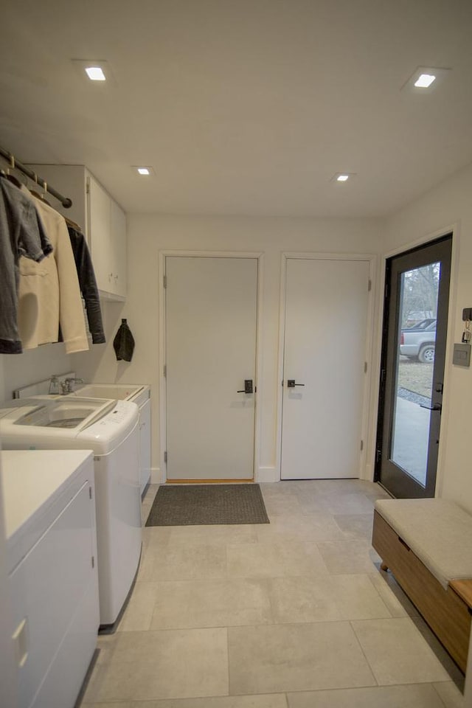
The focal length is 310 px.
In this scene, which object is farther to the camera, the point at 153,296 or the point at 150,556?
the point at 153,296

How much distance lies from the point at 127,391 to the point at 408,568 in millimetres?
2306

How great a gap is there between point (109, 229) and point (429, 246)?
2.41m

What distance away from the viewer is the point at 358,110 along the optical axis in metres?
1.45

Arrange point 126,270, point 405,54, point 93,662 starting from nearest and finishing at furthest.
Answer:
point 405,54
point 93,662
point 126,270

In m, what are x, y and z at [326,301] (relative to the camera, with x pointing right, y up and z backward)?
(0.85, 0.50, -2.94)

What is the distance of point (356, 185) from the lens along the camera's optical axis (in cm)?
221

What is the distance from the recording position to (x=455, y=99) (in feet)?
4.46

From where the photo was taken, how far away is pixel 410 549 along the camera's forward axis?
1.63 m

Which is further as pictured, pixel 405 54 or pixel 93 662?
pixel 93 662

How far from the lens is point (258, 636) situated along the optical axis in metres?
1.52

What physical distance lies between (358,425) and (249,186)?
2.36m

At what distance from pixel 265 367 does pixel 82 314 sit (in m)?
1.78

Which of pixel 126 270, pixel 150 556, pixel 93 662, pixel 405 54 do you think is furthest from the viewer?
pixel 126 270

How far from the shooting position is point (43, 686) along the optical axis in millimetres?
969

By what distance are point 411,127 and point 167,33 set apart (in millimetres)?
1215

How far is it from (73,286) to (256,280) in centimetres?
170

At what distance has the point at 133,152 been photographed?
1.83 metres

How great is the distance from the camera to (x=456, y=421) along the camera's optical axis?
198 cm

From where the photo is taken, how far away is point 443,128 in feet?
5.11

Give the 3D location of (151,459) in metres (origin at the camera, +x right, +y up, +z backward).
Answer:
(-0.81, -1.01, -2.97)

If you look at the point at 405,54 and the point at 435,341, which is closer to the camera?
the point at 405,54

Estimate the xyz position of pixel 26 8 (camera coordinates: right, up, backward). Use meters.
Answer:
(-0.67, 1.10, -0.99)
